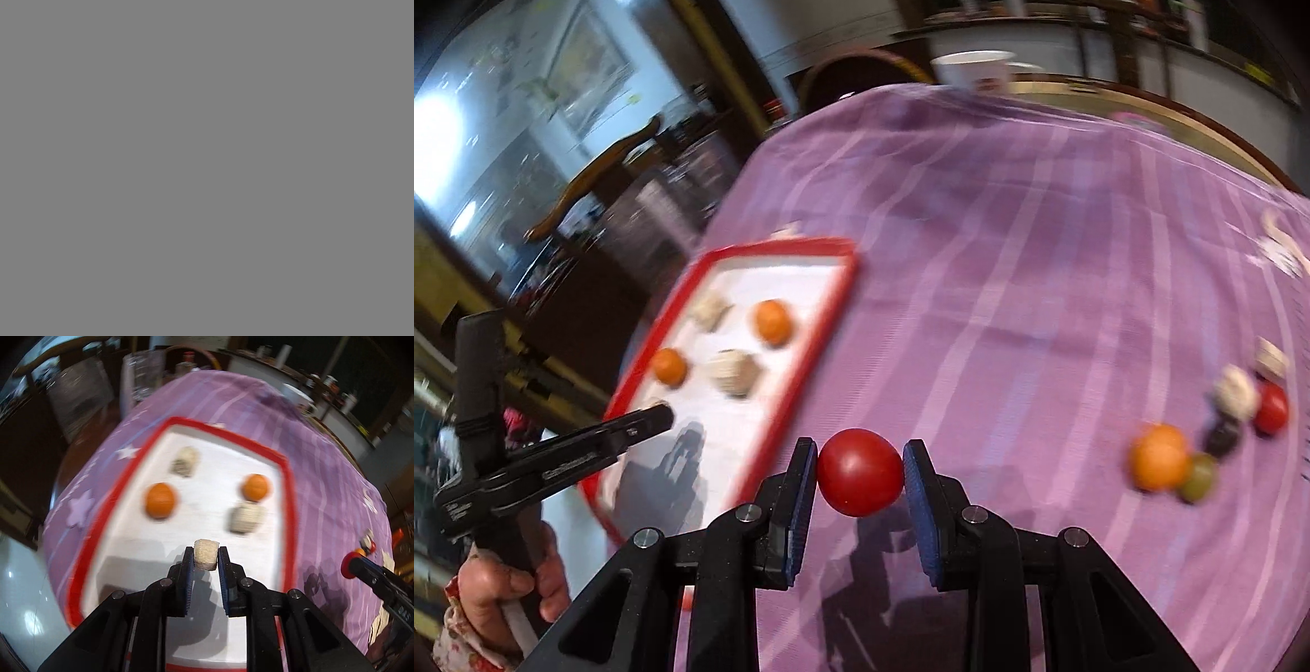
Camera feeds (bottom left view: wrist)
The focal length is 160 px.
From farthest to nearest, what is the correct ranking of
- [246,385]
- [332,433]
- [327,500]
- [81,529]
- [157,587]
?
[332,433], [246,385], [327,500], [81,529], [157,587]

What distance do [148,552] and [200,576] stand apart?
0.060 m

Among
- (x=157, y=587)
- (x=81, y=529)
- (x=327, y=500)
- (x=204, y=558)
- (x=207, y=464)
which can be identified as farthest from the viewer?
(x=327, y=500)

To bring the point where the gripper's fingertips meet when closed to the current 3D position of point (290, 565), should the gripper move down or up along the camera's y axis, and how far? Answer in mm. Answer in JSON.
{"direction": "down", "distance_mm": 29}

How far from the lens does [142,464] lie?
0.646ft

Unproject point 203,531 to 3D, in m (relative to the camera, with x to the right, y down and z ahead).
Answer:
(-0.004, 0.022, 0.178)

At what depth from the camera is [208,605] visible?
0.467 ft

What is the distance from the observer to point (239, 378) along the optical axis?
0.307 metres

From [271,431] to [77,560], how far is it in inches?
15.70

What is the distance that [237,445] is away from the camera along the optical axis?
0.797ft

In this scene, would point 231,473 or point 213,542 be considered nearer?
point 213,542

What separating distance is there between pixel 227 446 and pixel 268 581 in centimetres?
21.2

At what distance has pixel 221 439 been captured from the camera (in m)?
0.241

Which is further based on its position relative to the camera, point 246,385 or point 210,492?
point 246,385

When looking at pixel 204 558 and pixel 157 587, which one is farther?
pixel 204 558

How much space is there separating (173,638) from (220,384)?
48.8 centimetres

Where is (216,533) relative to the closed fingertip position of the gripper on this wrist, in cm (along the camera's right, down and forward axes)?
(1.2, -1.0, 4.9)

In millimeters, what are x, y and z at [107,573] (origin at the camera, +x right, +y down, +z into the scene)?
(-104, 65, 133)

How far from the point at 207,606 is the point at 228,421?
1.032 ft

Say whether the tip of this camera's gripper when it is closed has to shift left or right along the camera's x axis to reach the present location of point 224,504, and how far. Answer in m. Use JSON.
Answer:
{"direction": "right", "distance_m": 0.022}

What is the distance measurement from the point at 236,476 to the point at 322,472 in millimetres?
256

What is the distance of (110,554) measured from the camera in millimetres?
143

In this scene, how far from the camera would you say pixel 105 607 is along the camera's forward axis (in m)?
0.050

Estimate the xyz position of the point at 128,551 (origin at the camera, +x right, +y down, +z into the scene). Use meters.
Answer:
(-0.083, 0.042, 0.149)

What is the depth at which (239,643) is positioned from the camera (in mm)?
126

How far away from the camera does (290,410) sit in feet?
1.213

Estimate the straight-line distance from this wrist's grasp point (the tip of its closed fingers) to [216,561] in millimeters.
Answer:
19
